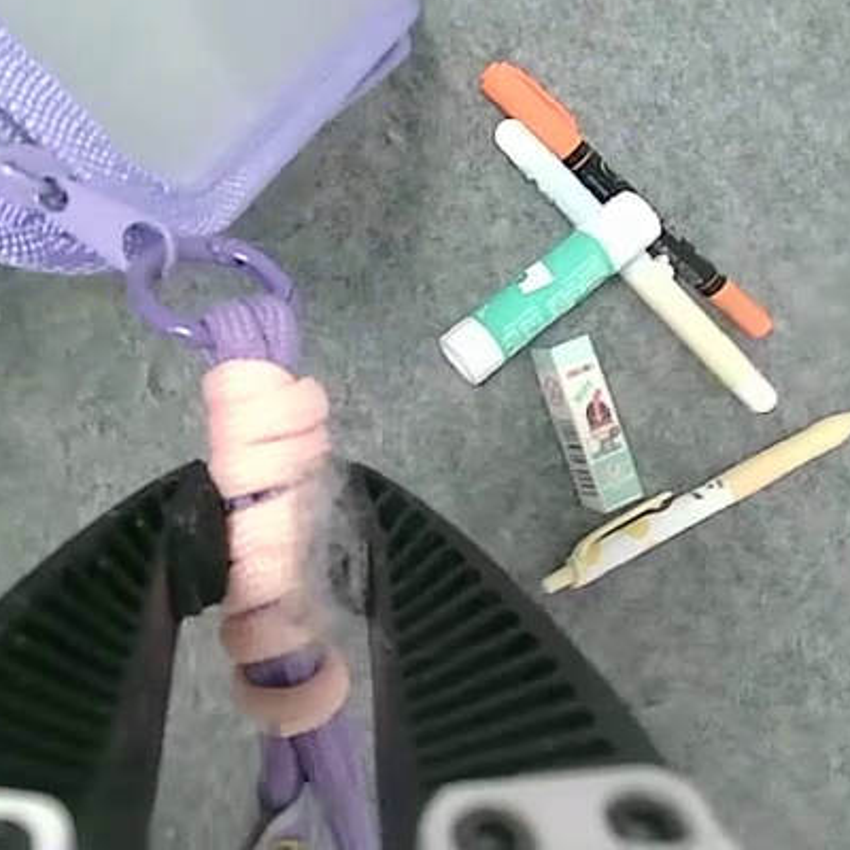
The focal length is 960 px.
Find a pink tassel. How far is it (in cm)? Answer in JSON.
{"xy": [268, 470], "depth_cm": 12.3}
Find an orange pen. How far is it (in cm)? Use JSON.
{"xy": [598, 171], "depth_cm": 33.1}
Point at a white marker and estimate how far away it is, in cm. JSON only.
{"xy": [655, 285], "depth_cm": 33.6}
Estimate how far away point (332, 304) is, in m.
0.31
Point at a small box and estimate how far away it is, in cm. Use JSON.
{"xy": [585, 423], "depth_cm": 31.8}
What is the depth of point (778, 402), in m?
0.35
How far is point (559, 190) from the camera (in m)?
0.33
